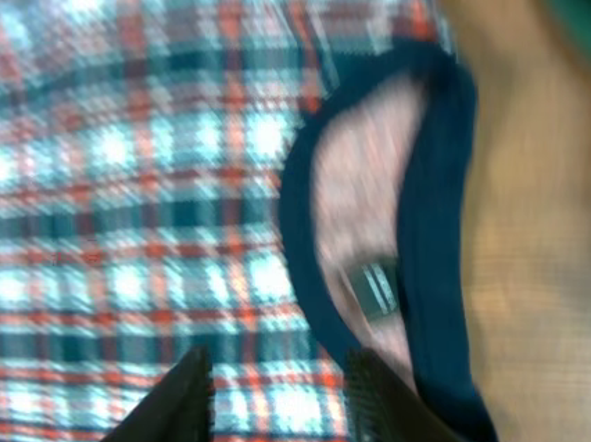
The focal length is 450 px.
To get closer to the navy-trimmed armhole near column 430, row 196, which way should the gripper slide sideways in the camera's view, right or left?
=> right
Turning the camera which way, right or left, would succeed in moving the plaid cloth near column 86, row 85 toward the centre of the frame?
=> left
